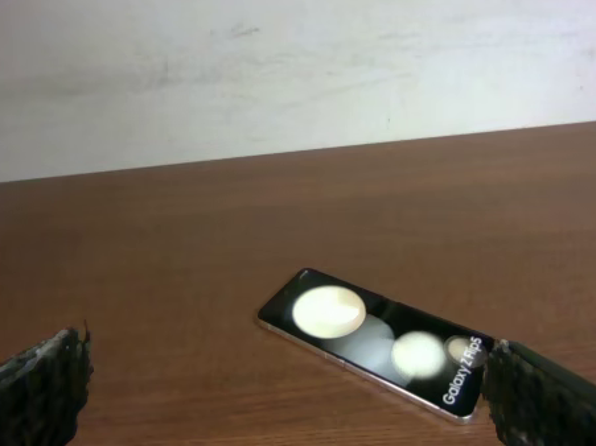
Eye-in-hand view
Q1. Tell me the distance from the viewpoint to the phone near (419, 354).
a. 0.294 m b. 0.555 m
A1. a

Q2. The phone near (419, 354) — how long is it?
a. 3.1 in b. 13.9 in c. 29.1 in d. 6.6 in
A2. d

